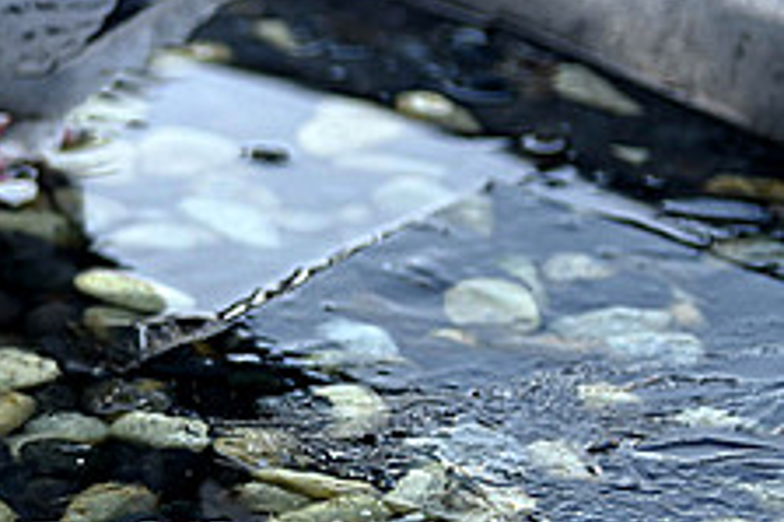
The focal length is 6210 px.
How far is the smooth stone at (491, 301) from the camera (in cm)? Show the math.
Edge pixels: (443, 301), (540, 306)
Real span: about 2.5 cm
Span in pixels = sqrt((540 - 443)^2 + (306 - 301)^2) = 97 px
Distance from the camera = focal length * real span / span in pixels = 6210 * 2.5 / 97 = 160.1 cm
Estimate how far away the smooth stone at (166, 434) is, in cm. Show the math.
Edge pixels: (109, 426), (210, 438)
Real span: about 2.6 cm
Span in pixels = sqrt((210 - 109)^2 + (438 - 426)^2) = 102 px
Distance from the camera = focal length * real span / span in pixels = 6210 * 2.6 / 102 = 158.3 cm
